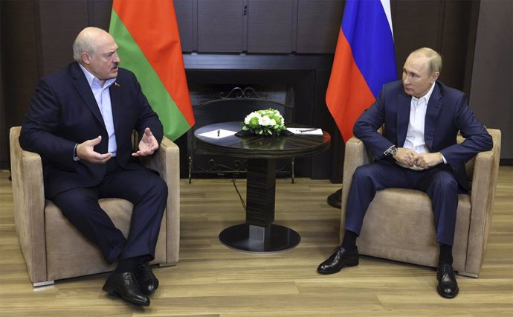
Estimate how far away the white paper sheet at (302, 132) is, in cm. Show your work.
Edge pixels: (287, 130), (322, 131)
True size: about 20.5 cm
Apparent size = sqrt((322 - 287)^2 + (131 - 130)^2) = 35 px
Focal length: about 600 px
Depth = focal length * true size / apparent size = 600 * 20.5 / 35 = 351.4 cm
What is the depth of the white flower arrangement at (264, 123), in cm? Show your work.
Edge pixels: (243, 124), (284, 122)
True size: about 22.8 cm
Apparent size = sqrt((284 - 243)^2 + (124 - 122)^2) = 41 px
Depth = focal length * true size / apparent size = 600 * 22.8 / 41 = 333.7 cm
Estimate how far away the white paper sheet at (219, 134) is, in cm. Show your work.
Edge pixels: (197, 135), (233, 130)
True size: about 20.0 cm
Apparent size = sqrt((233 - 197)^2 + (135 - 130)^2) = 36 px
Depth = focal length * true size / apparent size = 600 * 20.0 / 36 = 333.3 cm
